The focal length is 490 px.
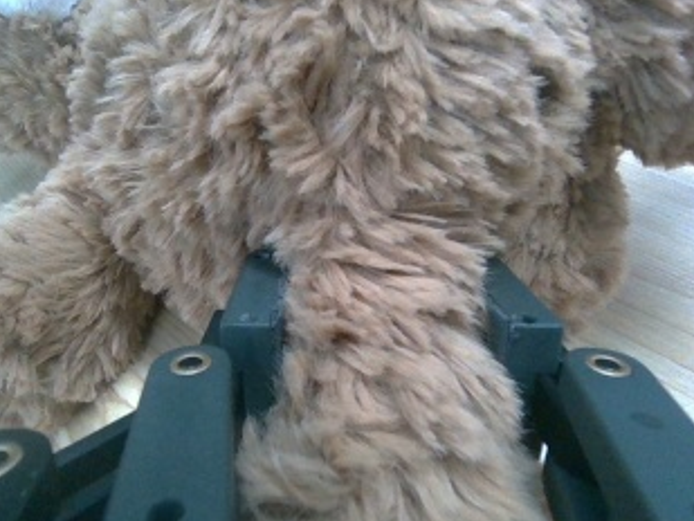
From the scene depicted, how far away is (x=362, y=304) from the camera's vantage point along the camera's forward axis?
73mm

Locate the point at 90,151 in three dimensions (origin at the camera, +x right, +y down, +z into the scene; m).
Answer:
(-0.059, -0.025, 0.110)

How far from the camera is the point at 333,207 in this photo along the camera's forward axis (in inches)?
3.09

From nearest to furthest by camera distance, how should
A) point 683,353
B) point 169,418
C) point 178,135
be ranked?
point 169,418, point 178,135, point 683,353

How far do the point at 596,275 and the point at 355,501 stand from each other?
0.070m

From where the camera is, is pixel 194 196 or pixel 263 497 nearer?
pixel 263 497

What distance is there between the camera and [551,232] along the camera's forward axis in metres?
0.096

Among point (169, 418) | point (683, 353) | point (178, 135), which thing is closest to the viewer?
point (169, 418)

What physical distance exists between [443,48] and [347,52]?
1.5 cm

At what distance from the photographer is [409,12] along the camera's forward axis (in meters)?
0.075

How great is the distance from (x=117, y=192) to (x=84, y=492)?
6.1cm

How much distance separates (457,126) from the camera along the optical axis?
7.7 centimetres

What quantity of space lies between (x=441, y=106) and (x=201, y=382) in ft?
0.178

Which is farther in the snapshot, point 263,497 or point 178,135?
point 178,135

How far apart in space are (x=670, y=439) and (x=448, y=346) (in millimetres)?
27

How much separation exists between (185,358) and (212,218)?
2.9 centimetres

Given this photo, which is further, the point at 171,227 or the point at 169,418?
the point at 171,227

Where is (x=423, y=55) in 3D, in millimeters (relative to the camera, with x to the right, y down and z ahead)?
(12, -32, 75)

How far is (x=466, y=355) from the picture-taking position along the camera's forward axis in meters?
0.070

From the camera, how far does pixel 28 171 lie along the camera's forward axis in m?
0.227

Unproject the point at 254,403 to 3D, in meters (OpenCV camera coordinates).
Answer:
(-0.014, 0.022, 0.073)

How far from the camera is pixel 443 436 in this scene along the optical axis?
0.065 m

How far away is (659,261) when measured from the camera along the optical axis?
6.04 inches
